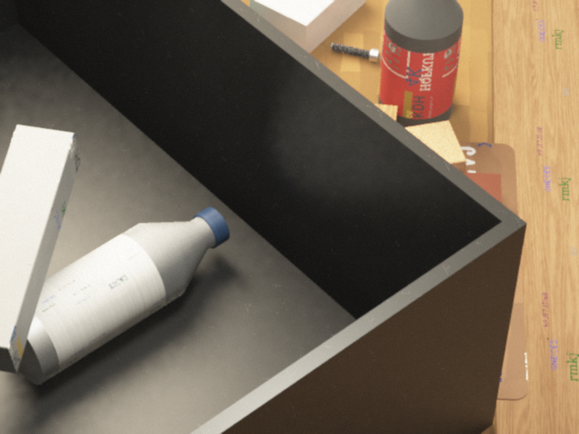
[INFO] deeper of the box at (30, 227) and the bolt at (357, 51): The bolt.
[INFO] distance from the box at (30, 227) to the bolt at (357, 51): 0.41 m.
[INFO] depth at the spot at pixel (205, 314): 1.36 m.
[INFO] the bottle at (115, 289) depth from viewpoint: 1.30 m.
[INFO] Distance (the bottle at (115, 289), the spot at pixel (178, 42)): 0.20 m.
